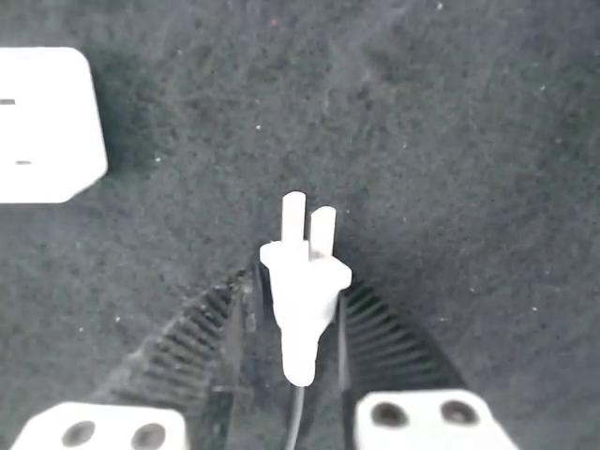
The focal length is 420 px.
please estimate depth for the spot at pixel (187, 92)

The z-distance from the camera to the spot at pixel (187, 92) is 3.9 in.

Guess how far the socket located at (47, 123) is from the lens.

In this image, the depth of the socket located at (47, 123) is roughly 3.2 in.

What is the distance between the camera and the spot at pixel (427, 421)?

The spot at pixel (427, 421) is at a depth of 2.9 in.

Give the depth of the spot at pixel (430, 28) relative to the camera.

Along the camera's viewing axis, the spot at pixel (430, 28) is 3.7 in out.

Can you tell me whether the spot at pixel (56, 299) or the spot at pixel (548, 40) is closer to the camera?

In this photo, of the spot at pixel (56, 299) and the spot at pixel (548, 40), the one closer to the camera is the spot at pixel (548, 40).

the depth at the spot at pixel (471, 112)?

The camera is separated from the spot at pixel (471, 112) by 4.0 in.

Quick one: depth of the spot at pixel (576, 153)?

Along the camera's viewing axis, the spot at pixel (576, 153) is 4.2 in out.

